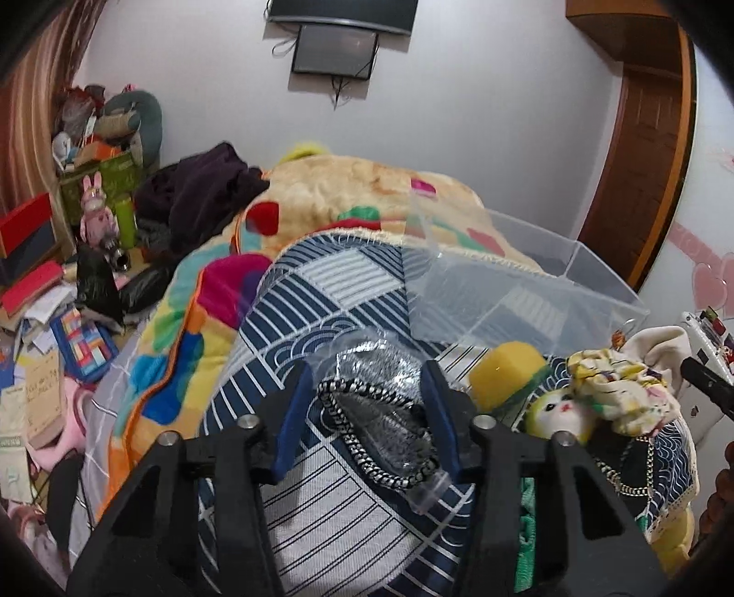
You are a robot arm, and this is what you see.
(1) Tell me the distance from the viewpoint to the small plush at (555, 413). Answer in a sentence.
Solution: That's 12.3 centimeters.
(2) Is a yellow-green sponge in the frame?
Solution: Yes.
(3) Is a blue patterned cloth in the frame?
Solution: Yes.
